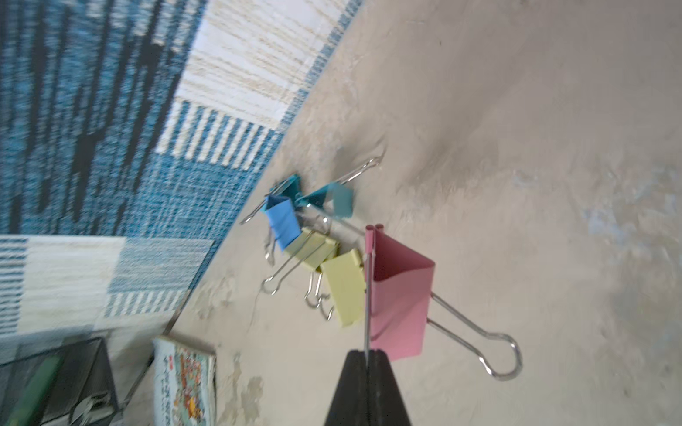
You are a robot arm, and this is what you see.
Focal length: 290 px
- Please determine whether the spot at (33, 59) is closer to the camera than the spot at (667, 330). Reply YES or NO.
- NO
- More than 100 mm between the camera and the spot at (52, 140)? Reply YES or NO.
- YES
- Which of the spot at (353, 219) and the spot at (643, 36) is the camera farther from? Answer in a sentence.
- The spot at (353, 219) is further.
- How far is the spot at (468, 88) from where the picture was taken? Tell me briefly.
- 196 mm.
- Report the point-to-point distance between the spot at (33, 59) and the spot at (468, 88). Tell me briefly.
- Straight line: 327 mm.
- What distance separates the spot at (331, 240) from the camera? Answer in a sentence.
- It's 280 mm away.
